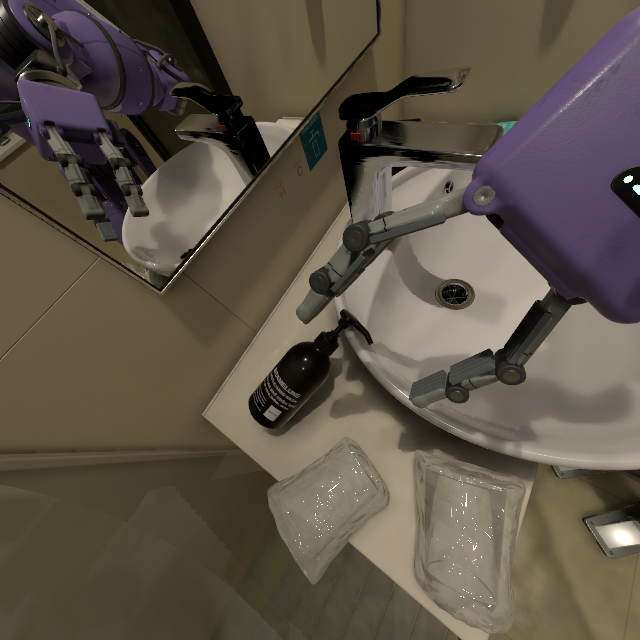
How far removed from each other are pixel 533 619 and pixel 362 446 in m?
0.999

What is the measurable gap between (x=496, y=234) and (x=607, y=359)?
0.803 ft

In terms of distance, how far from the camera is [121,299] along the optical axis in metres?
0.254

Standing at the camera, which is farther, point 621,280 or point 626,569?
point 626,569

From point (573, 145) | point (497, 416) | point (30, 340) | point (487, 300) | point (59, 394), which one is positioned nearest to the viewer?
point (573, 145)

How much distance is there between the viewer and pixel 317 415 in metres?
0.373

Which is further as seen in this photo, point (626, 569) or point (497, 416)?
point (626, 569)

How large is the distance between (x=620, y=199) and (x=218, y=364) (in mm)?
433

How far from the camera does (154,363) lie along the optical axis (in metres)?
0.312

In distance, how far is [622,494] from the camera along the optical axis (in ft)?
2.633

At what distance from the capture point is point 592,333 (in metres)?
0.333

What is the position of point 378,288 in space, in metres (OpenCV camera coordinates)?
(0.085, -0.046, 0.364)

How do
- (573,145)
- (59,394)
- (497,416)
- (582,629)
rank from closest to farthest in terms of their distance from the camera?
(573,145), (59,394), (497,416), (582,629)

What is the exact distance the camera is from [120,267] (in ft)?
0.743

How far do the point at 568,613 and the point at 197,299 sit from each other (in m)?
1.311

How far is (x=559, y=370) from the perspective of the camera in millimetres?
324

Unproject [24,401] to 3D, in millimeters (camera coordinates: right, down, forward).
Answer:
(-261, 72, 221)

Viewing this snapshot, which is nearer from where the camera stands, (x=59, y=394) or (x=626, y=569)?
(x=59, y=394)

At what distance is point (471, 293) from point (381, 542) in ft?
1.253

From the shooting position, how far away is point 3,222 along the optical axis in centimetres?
17.5

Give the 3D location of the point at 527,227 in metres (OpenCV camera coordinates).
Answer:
(0.082, -0.036, 0.099)

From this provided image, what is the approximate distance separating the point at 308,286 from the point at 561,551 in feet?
3.768

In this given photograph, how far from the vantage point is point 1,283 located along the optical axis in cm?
18.5
